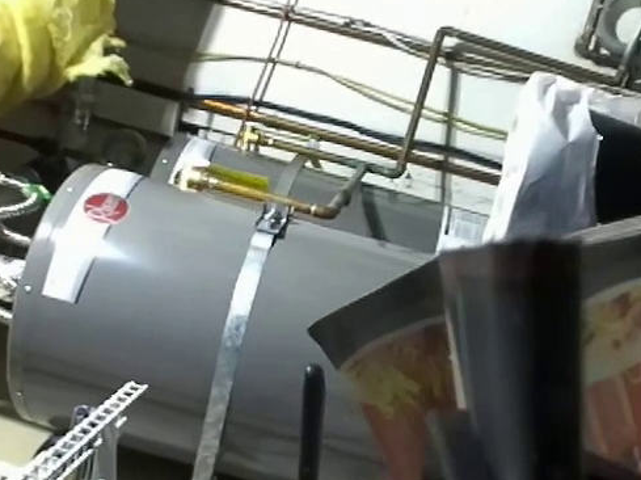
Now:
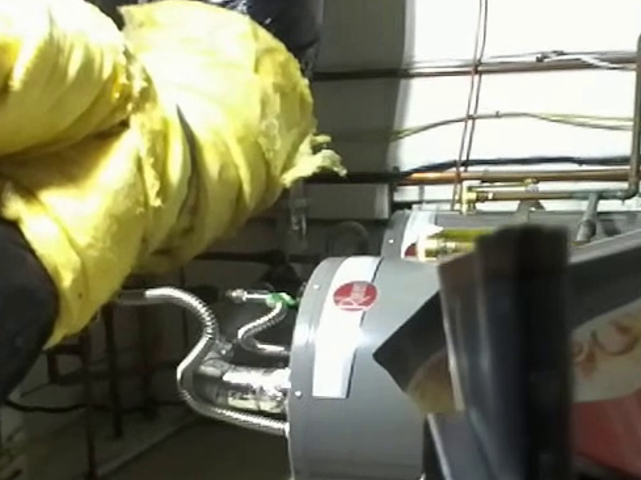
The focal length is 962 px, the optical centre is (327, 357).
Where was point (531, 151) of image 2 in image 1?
[319, 108]
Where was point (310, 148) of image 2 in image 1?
[101, 49]
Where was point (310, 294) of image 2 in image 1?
[62, 195]
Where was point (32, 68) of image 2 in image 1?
out of view
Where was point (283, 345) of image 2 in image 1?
[28, 238]
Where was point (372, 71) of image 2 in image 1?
out of view
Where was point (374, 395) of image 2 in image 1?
[102, 305]
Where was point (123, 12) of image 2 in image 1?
out of view
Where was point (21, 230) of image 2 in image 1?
out of view
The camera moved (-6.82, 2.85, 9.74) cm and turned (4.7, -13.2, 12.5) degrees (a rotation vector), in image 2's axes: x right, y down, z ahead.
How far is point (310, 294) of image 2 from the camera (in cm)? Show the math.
Match in image 1: (62, 195)
Lens distortion: small
Corrected for the turn = (62, 195) rotated by (-4.7, 13.2, -12.5) degrees = (271, 314)
Parallax in x = 271 - 310 = -39 px
Pixels from centre = 271 - 327 = -56 px
Depth = (focal length * move right - pixels from centre * move ahead) / parallax = (962 * (-6.82) - (-56) * 9.74) / (-39) = (-6560.84 - (-545.44)) / (-39) = -6015.4 / (-39) = 154.2 cm
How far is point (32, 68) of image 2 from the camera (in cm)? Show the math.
Match in image 1: out of view, so can't triangulate
Depth ≈ 135.7 cm
